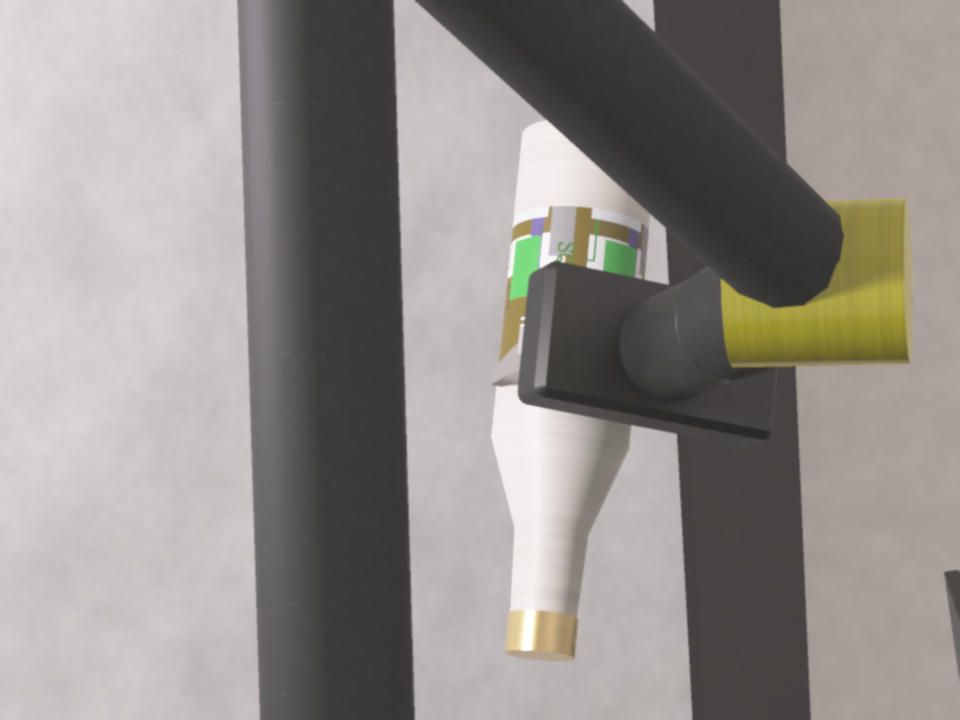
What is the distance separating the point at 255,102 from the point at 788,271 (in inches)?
9.38

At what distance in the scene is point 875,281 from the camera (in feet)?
3.061

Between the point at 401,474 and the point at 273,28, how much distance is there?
0.435ft

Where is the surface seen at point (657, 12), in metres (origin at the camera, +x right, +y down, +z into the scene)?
(0.211, -0.414, 3.197)

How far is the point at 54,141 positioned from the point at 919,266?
6.477ft

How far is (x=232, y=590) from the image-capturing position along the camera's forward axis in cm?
168.7

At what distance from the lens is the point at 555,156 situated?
1.167m

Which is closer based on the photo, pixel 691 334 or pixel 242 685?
pixel 691 334

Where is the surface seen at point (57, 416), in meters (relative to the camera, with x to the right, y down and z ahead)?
(-0.251, 0.034, 1.594)

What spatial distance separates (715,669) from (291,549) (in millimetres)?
2673

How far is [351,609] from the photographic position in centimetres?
76.2

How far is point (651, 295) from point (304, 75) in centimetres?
35.1

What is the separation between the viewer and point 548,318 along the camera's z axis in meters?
1.064

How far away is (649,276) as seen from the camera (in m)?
1.850

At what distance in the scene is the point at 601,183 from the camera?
3.810 ft

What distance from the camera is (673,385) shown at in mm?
1050

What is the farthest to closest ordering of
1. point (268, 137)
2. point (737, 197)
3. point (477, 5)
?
point (737, 197) → point (477, 5) → point (268, 137)

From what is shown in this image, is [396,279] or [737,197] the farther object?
[737,197]

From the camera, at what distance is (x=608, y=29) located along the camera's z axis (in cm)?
84.1

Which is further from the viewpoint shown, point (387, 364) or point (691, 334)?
point (691, 334)

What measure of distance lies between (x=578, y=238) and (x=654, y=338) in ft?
0.410

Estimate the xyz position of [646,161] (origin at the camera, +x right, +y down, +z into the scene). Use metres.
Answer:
(0.054, -0.065, 0.874)

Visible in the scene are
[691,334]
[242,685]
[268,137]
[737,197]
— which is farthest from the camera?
[242,685]
